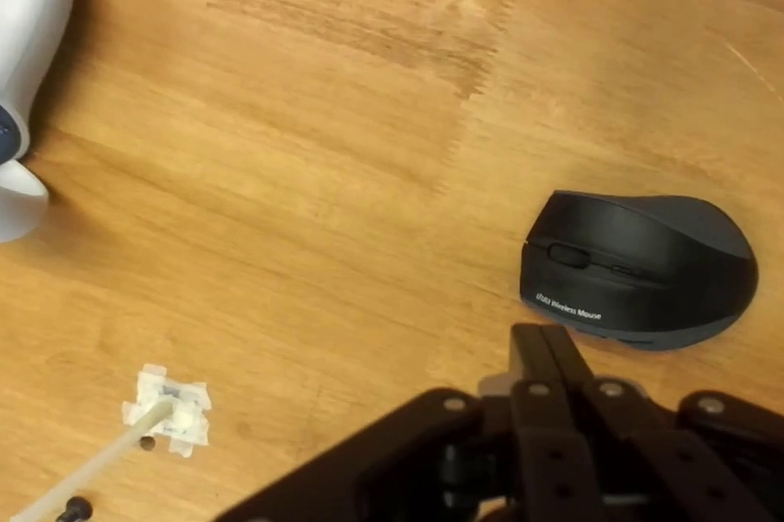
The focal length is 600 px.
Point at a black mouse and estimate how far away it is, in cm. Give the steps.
Pixel: (639, 264)
Opposite edges: (521, 267), (757, 276)
Size in pixels = √((757 - 521)² + (276 - 267)²) = 236 px
Actual size ≈ 10.1 cm
Depth = focal length · actual size / size in pixels = 600 · 10.1 / 236 = 25.7 cm
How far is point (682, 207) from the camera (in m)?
0.26
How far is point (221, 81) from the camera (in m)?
0.29
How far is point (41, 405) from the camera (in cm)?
33.0
